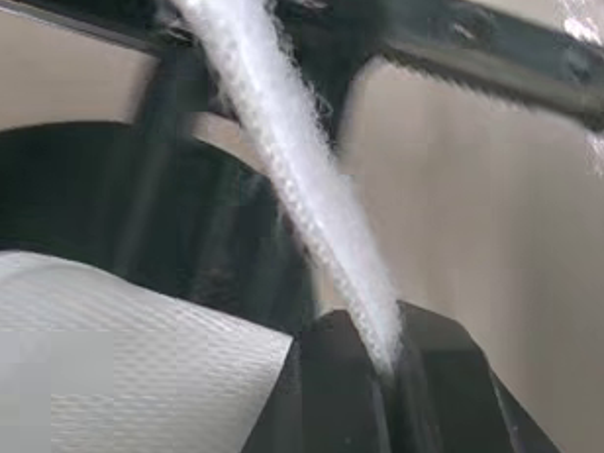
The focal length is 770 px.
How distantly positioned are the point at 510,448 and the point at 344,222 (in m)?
0.03

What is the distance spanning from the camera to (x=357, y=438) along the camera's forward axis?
0.211 feet

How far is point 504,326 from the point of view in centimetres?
20.1

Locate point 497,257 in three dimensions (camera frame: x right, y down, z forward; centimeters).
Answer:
(5.4, 0.9, 21.4)

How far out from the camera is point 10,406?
88 millimetres

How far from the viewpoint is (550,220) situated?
0.23 metres

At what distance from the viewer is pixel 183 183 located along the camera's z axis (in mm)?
118

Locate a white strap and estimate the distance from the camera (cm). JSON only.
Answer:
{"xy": [273, 144], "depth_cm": 7.0}

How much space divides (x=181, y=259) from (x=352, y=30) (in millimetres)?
46

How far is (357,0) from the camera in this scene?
0.12 meters

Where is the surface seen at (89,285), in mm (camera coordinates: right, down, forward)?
(-28, 8, 103)

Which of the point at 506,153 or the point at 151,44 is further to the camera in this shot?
the point at 506,153

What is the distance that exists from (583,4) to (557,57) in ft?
0.64

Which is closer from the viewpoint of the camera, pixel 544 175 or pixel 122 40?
pixel 122 40

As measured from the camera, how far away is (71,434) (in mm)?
86

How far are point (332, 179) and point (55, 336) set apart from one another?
0.04m

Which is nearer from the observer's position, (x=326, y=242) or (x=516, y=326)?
(x=326, y=242)

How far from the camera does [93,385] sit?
91 millimetres
